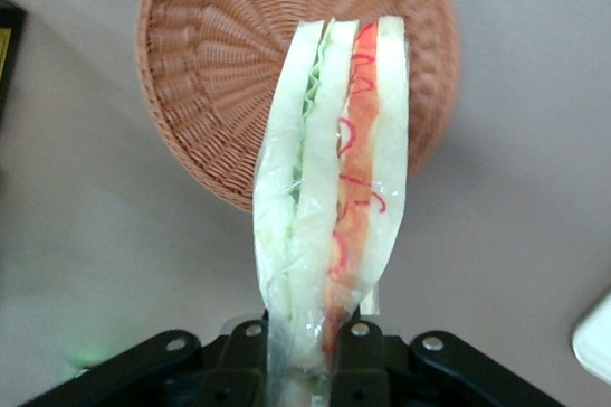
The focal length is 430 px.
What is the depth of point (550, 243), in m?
0.42
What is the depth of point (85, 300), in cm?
57.0
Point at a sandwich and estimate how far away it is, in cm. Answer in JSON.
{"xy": [334, 182], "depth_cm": 13.6}
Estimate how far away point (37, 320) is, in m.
0.60
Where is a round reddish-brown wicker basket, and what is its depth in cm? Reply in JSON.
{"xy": [227, 28], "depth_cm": 42.3}
